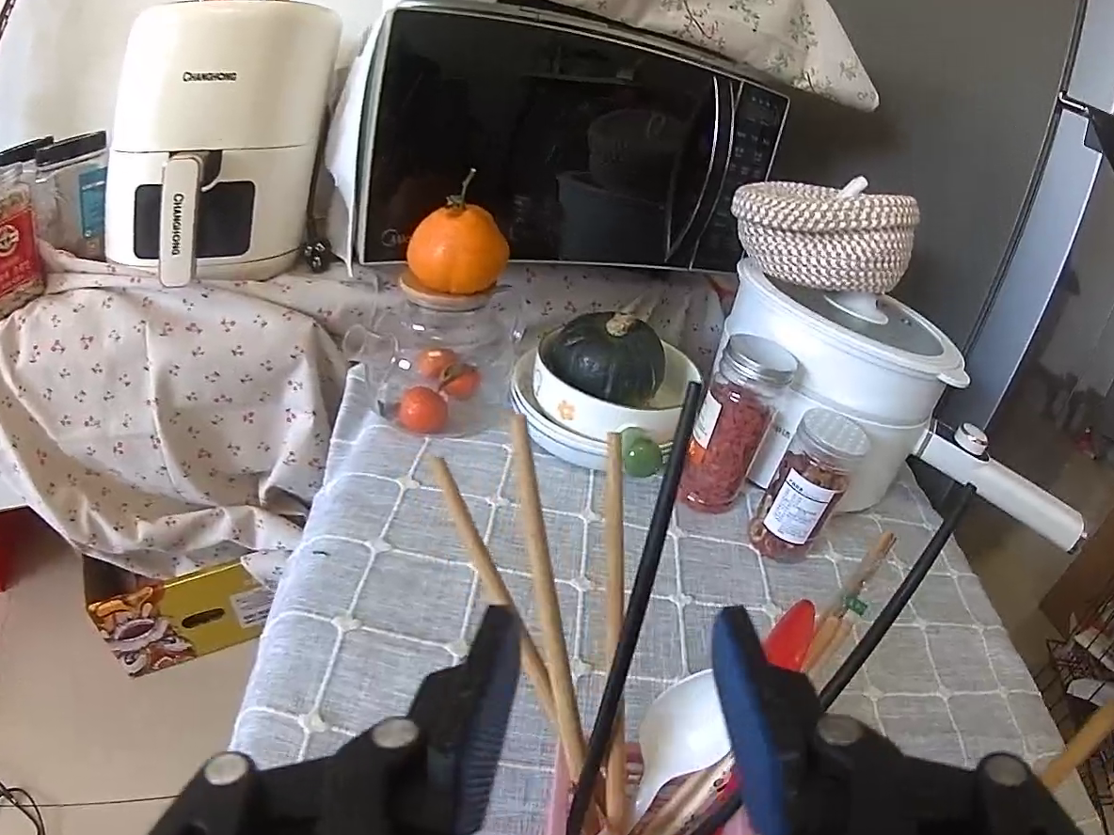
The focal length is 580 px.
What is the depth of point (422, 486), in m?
0.43
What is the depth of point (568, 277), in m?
0.59
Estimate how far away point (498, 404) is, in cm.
54.2
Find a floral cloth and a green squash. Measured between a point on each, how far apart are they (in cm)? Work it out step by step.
Floral cloth: at (741, 11), depth ≈ 42.9 cm
Green squash: at (611, 354), depth ≈ 47.2 cm
Difference across the image ≈ 38.7 cm
Depth difference = 47.2 − 42.9 = 4.3 cm
Total distance = √(difference across the image² + depth difference²) = √(38.7² + 4.3²) = 38.9 cm
